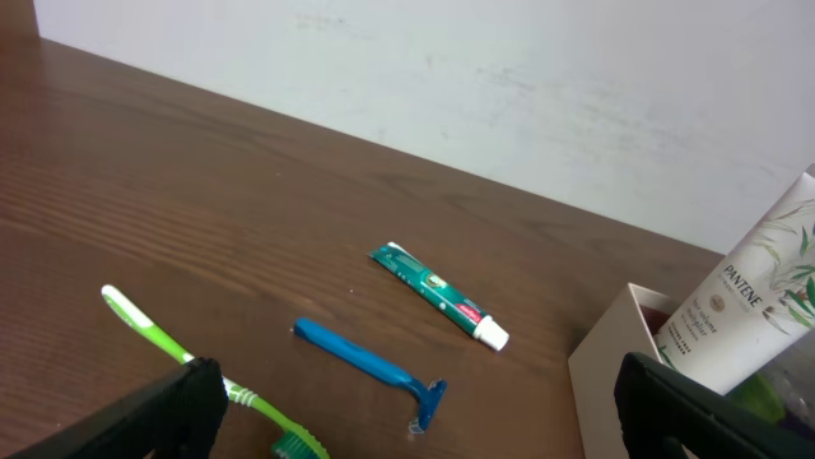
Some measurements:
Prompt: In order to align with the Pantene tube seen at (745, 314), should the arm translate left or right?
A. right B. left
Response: A.

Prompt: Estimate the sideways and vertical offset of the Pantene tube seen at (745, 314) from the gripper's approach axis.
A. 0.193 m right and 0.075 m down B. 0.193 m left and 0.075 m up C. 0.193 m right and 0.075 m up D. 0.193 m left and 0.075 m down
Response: A.

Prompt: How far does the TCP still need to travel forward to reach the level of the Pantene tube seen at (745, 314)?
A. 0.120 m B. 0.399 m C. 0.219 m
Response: A.

